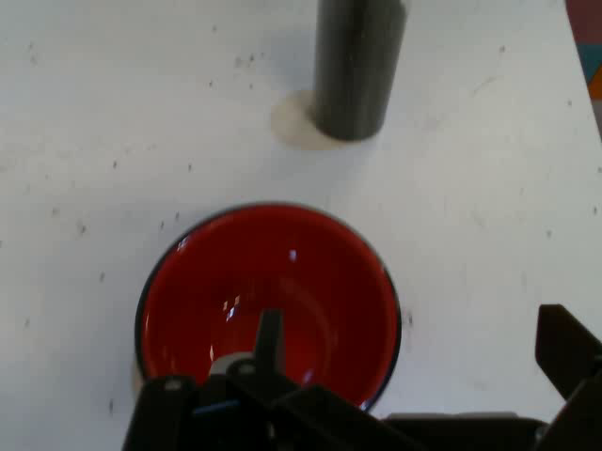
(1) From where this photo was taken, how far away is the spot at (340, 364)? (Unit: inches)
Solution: The depth is 14.0 inches.
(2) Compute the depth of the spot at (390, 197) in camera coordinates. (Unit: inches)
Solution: Somewhere near 17.6 inches.
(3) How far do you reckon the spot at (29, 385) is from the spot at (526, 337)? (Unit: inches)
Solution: Roughly 12.9 inches.
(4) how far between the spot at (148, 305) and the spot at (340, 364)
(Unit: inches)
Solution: They're about 4.8 inches apart.
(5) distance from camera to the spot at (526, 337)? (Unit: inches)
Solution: Around 15.3 inches.
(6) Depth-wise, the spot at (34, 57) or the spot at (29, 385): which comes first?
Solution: That's the spot at (29, 385).
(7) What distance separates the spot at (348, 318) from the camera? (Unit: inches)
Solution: Depth: 14.2 inches.
